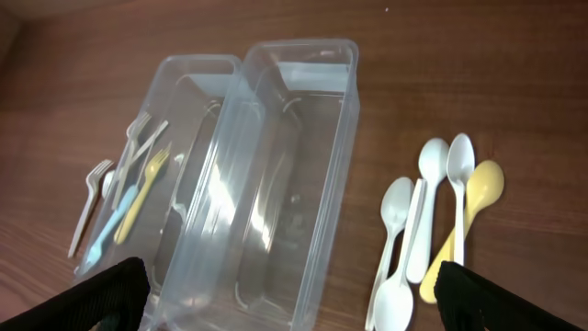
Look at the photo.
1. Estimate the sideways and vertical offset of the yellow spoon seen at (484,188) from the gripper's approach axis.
right 8 inches, then down 3 inches
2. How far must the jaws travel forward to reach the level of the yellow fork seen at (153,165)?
~14 inches
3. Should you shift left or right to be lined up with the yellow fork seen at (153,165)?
left
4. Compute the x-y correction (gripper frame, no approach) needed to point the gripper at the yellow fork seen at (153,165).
left 8 inches, then down 5 inches
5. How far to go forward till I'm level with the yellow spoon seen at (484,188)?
~7 inches
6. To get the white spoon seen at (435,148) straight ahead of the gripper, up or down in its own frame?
down
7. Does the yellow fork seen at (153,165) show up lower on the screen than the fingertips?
no
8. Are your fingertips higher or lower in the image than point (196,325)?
higher
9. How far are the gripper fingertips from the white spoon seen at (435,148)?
~11 inches
